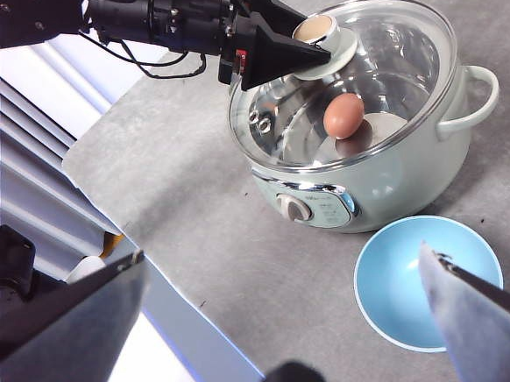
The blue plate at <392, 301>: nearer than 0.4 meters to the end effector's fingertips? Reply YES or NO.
YES
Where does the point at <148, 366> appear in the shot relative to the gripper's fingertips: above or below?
The point at <148, 366> appears below the gripper's fingertips in the shot.
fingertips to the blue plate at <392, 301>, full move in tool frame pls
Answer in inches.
Move 4 inches to the right, 7 inches down and 8 inches forward.
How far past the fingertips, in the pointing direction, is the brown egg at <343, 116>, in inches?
Approx. 13 inches.
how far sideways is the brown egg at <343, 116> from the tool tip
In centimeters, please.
I'd say 6 centimeters to the right.
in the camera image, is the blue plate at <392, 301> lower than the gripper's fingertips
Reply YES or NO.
YES.
